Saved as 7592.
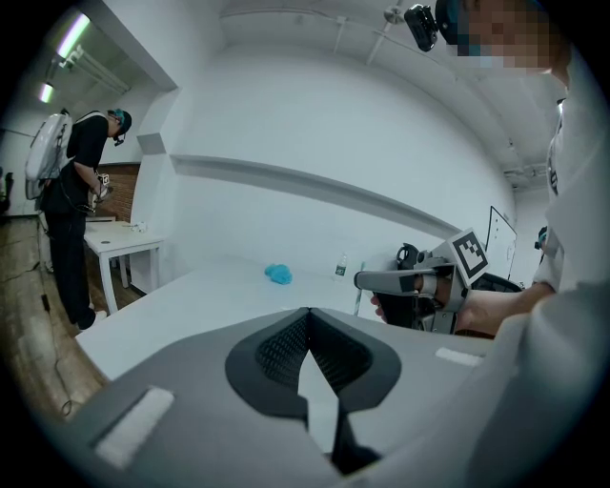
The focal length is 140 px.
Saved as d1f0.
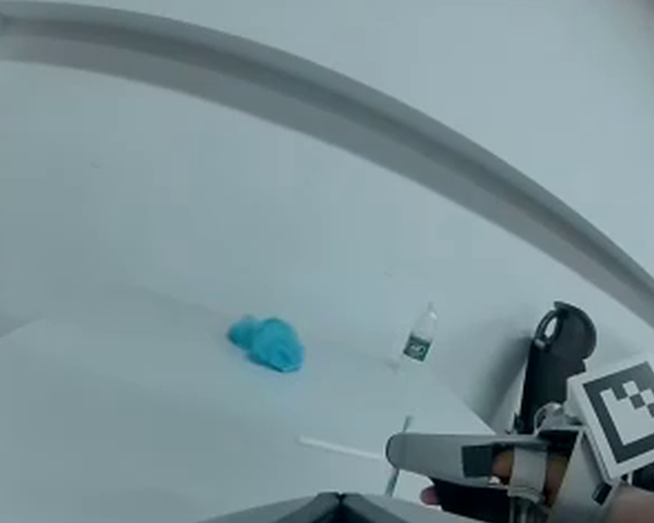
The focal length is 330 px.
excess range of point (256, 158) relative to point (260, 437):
62.5 cm
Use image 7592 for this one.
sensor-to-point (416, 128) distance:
100.0 cm
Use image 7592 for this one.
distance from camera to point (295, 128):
95.4 cm
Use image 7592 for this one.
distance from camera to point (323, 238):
119.9 cm
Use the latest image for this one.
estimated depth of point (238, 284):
104.1 cm
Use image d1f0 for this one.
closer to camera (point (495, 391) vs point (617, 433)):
Point (617, 433)
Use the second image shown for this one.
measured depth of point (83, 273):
95.8 cm
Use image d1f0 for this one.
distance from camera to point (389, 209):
110.2 cm
